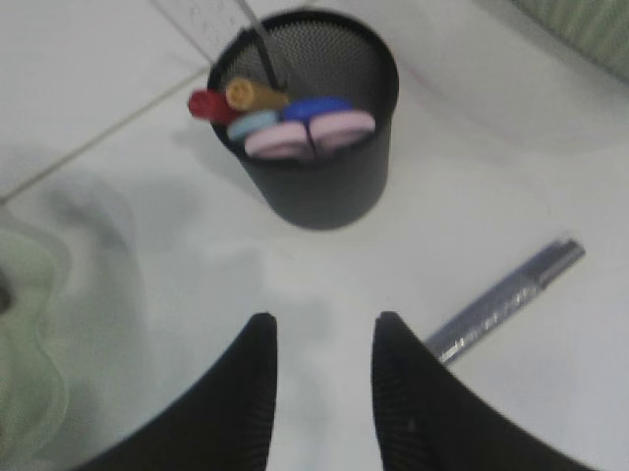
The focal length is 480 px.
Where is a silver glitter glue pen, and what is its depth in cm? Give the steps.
Location: (532, 279)
Edge pixels: (496, 286), (515, 311)
Apparent span = sqrt((515 - 496)^2 + (311 - 286)^2) = 31 px
Physical span ≈ 1.7 cm
Distance from the camera = focal length * physical span / apparent span = 480 * 1.7 / 31 = 26.3 cm
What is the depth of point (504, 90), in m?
0.307
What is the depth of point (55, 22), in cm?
36.5
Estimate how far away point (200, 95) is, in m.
0.186
